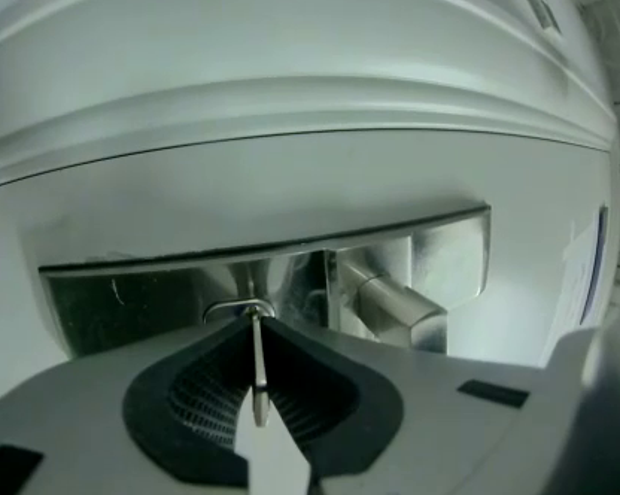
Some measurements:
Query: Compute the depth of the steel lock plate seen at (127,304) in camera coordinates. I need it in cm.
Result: 9.5 centimetres
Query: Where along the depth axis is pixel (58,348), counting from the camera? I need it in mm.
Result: 89 millimetres
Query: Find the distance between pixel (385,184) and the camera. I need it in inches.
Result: 5.3 inches
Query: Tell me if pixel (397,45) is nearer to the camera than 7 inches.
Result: yes
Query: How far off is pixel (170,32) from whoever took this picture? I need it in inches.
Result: 2.5 inches
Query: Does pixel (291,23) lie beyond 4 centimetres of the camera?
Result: yes
